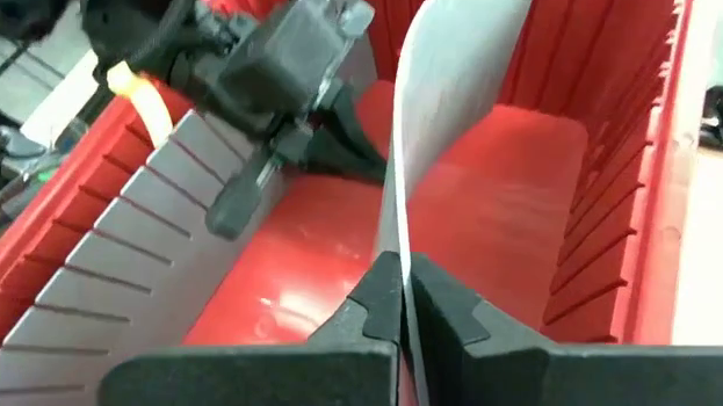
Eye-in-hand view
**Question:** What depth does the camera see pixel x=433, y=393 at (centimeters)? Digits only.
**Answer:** 7.8

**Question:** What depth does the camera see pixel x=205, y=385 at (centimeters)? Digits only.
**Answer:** 3.7

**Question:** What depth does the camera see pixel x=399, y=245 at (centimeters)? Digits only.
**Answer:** 9.8

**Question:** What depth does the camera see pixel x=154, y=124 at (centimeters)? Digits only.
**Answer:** 22.3

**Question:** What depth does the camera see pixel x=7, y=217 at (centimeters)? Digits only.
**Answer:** 48.6

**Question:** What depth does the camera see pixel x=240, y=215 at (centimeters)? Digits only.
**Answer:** 22.2

